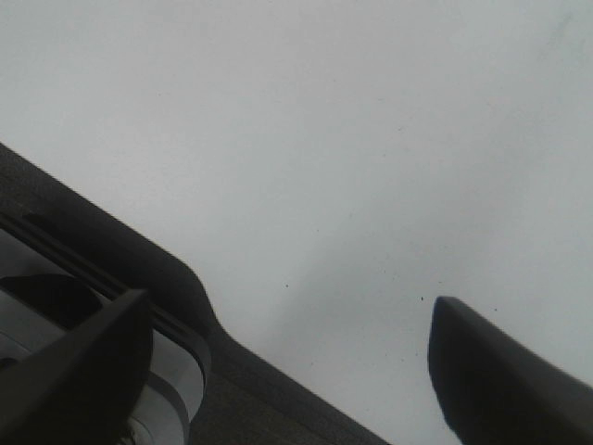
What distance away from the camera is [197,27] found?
333 mm

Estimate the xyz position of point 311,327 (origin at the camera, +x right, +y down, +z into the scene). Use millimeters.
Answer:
(11, 85, 320)

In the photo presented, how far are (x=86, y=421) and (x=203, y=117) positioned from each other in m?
0.267

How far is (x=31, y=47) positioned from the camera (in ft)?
1.081

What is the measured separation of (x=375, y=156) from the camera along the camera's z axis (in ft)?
1.094

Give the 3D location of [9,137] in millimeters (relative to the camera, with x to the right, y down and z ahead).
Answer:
(-198, -47, 324)

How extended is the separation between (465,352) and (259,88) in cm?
26.6

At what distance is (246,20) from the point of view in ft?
1.098

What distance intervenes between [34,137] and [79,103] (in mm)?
38

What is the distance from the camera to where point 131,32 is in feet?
1.094

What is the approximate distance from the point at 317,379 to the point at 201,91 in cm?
21.7

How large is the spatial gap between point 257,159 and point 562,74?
0.777 ft

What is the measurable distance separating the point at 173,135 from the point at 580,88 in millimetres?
302

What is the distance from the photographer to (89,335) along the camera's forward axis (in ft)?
0.297

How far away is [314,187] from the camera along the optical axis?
12.96 inches

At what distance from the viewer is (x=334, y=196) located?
1.080ft

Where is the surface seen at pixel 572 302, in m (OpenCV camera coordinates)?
(0.197, 0.070, 0.335)

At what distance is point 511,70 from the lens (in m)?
0.346
